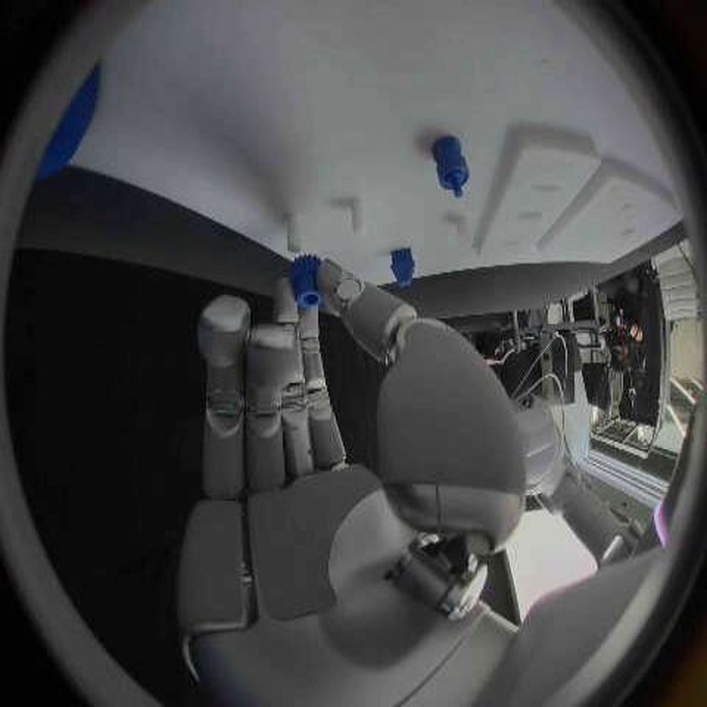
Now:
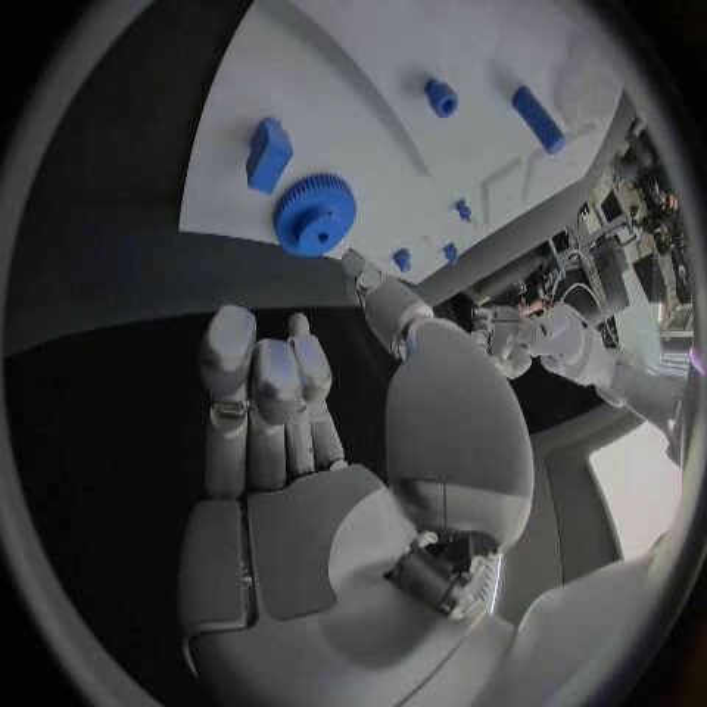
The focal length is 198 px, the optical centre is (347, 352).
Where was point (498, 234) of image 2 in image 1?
[479, 276]
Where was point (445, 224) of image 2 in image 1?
[402, 193]
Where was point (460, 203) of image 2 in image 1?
[447, 145]
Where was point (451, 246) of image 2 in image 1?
[406, 253]
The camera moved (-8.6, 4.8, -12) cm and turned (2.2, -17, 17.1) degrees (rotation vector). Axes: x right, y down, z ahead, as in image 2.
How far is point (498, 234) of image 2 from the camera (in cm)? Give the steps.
In image 1: (479, 276)
Lens distortion: too large to triangulate
Depth by eye ≈ 30.2 cm
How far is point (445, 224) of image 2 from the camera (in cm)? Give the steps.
In image 1: (402, 193)
Lens distortion: too large to triangulate
Depth by eye ≈ 21.0 cm
